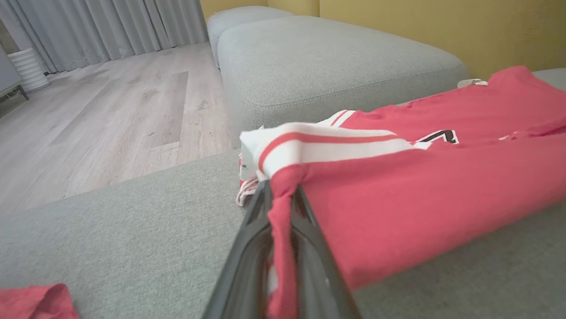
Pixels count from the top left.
The distance between the lens and pixel (19, 110) is 175.6 cm.
The distance of pixel (21, 4) from pixel (222, 223) is about 383.3 cm.
Pixel (210, 145) sits 100.8 cm from the camera.
